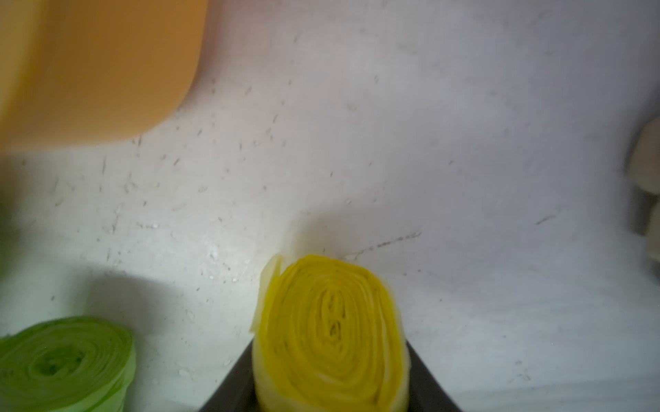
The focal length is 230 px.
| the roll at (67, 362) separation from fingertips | 0.119 metres. |
